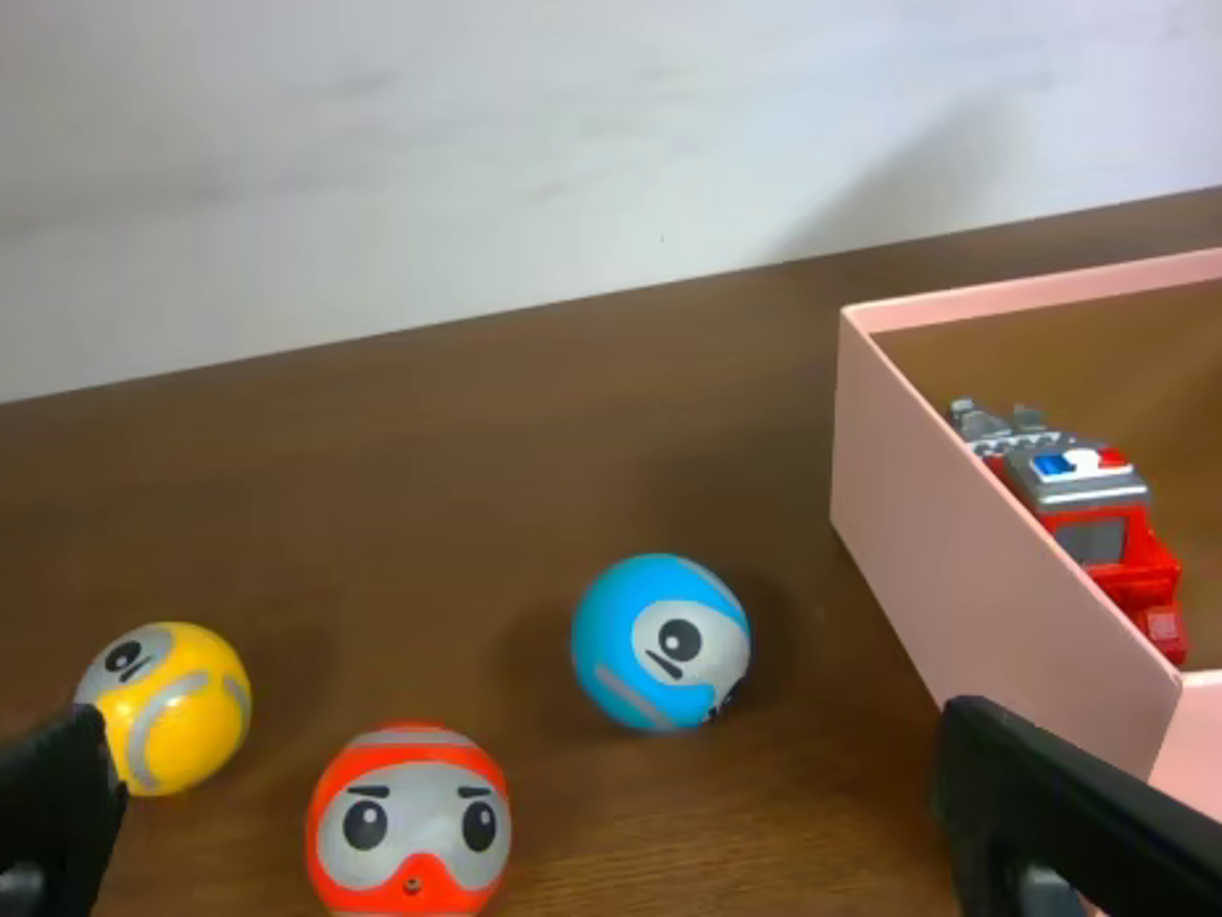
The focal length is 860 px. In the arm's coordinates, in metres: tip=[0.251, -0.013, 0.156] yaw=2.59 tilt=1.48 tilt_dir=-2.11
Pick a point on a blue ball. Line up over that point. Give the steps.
Blue ball: pixel (662, 636)
Where the gripper would land: below the picture
Gap right in the picture ≈ 0.024 m
Gap up in the picture ≈ 0.130 m
Picture right, in the arm's axes = (cos(yaw), sin(yaw)) = (cos(2.59), sin(2.59)) = (-0.852, 0.524)
Picture up, in the arm's axes = (-sin(yaw), cos(yaw)) = (-0.524, -0.852)
Move = gap right × picture right + gap up × picture up = 0.024 × (-0.852, 0.524) + 0.130 × (-0.524, -0.852) = (-0.089, -0.098) m
New position = tip + move = (0.251, -0.013) + (-0.089, -0.098) = (0.162, -0.111) m
Distance to move = √((-0.089)² + (-0.098)²) = 0.132 m
Lined up to begin with (within 0.02 m)? 0.132 ≥ 0.02, so no
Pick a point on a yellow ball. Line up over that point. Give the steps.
Yellow ball: pixel (164, 683)
Where the gripper would land: below the picture
Gap right in the picture ≈ -0.137 m
Gap up in the picture ≈ 0.131 m
Picture right, in the arm's axes = (cos(yaw), sin(yaw)) = (cos(2.59), sin(2.59)) = (-0.852, 0.524)
Picture up, in the arm's axes = (-sin(yaw), cos(yaw)) = (-0.524, -0.852)
Move = gap right × picture right + gap up × picture up = -0.137 × (-0.852, 0.524) + 0.131 × (-0.524, -0.852) = (0.048, -0.183) m
New position = tip + move = (0.251, -0.013) + (0.048, -0.183) = (0.299, -0.196) m
Distance to move = √(0.048² + (-0.183)²) = 0.189 m
Lined up to begin with (within 0.02 m)? 0.189 ≥ 0.02, so no
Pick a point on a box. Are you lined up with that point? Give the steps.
Box: pixel (1189, 359)
Where the gripper would land: below the picture
Gap right in the picture ≈ 0.246 m
Gap up in the picture ≈ 0.239 m
Picture right, in the arm's axes = (cos(yaw), sin(yaw)) = (cos(2.59), sin(2.59)) = (-0.852, 0.524)
Picture up, in the arm's axes = (-sin(yaw), cos(yaw)) = (-0.524, -0.852)
Move = gap right × picture right + gap up × picture up = 0.246 × (-0.852, 0.524) + 0.239 × (-0.524, -0.852) = (-0.335, -0.075) m
New position = tip + move = (0.251, -0.013) + (-0.335, -0.075) = (-0.084, -0.088) m
Distance to move = √((-0.335)² + (-0.075)²) = 0.343 m
Lined up (within 0.02 m)? 0.343 ≥ 0.02, so no
